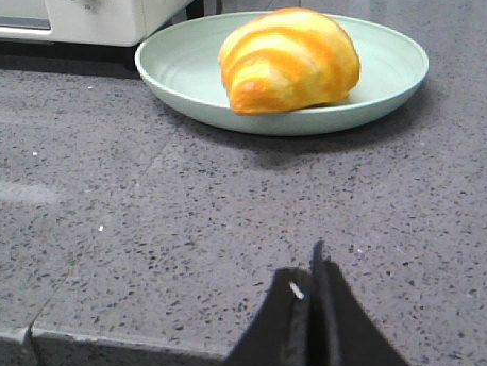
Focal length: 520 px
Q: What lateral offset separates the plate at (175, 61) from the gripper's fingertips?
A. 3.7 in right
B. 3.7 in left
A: B.
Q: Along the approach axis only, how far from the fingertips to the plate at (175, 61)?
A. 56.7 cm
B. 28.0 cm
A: B.
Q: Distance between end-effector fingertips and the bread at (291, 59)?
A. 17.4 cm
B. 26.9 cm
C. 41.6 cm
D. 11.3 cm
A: A.
